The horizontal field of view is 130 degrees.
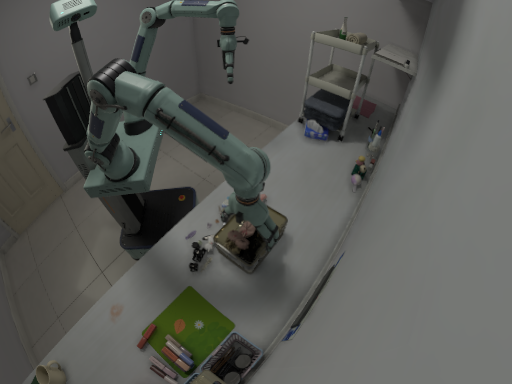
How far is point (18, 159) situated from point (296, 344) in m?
2.556

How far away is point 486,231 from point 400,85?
1.891 m

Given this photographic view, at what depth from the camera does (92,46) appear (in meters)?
1.399

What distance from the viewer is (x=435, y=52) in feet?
1.101

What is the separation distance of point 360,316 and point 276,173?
884 mm

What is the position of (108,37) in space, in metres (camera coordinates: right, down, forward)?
(-1.425, -1.493, 1.476)

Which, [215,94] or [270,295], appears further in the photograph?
[215,94]

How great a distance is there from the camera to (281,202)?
2.970 ft

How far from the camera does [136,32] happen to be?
1.683m

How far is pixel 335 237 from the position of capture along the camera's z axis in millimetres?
804

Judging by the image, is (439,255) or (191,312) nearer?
(439,255)

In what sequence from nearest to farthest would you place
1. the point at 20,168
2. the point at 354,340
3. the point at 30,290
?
the point at 354,340 → the point at 30,290 → the point at 20,168

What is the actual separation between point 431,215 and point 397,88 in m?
1.838

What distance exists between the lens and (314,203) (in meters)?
0.905

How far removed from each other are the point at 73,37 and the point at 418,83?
48.82 inches

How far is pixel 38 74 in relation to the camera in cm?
109.2

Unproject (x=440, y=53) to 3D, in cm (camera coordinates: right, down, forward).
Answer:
(35.5, -26.7, 26.9)

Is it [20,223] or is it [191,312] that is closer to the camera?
[191,312]

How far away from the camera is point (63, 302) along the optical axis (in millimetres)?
1166

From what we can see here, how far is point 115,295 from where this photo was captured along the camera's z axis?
2.059 feet

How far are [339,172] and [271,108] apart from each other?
1618mm

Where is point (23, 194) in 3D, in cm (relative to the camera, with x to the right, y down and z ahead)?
(-236.3, 2.5, 140.7)

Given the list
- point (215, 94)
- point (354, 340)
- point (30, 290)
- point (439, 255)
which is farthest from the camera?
point (215, 94)
